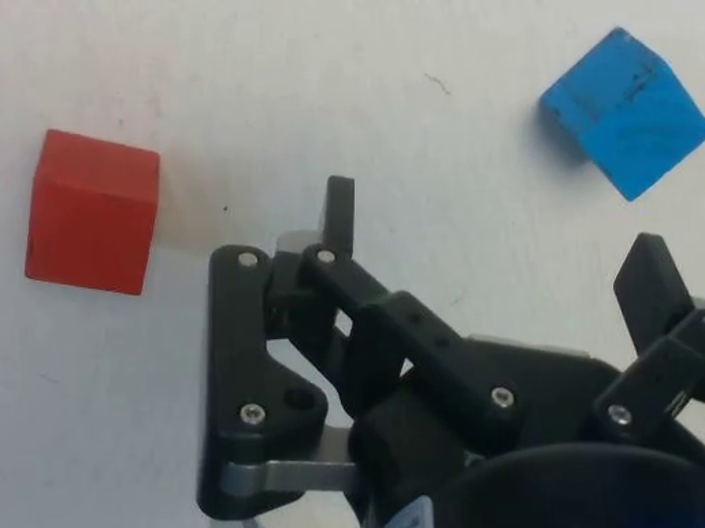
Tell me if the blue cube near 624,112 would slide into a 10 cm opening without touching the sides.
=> yes
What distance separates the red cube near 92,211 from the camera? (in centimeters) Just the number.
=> 35.0
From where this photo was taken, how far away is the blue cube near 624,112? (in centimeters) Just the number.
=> 37.1
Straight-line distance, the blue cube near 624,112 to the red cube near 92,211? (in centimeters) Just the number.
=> 23.4
